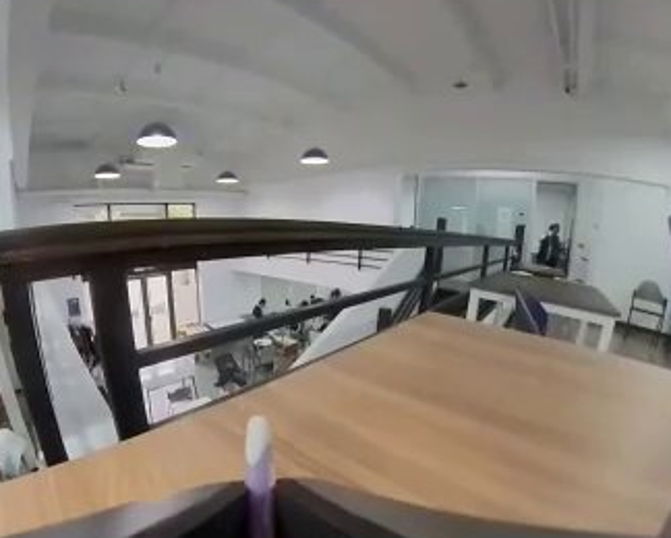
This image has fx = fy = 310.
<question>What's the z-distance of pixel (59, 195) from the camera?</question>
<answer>5.13 m</answer>
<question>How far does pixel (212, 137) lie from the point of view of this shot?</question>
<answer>6.92 m</answer>
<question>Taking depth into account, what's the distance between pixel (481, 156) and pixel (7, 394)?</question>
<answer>7.40 m</answer>
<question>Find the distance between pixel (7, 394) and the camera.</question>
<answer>0.83 m</answer>
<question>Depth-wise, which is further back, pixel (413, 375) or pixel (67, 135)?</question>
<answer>Pixel (67, 135)</answer>
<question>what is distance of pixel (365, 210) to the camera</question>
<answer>7.71 m</answer>
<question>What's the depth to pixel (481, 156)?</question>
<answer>6.18 m</answer>
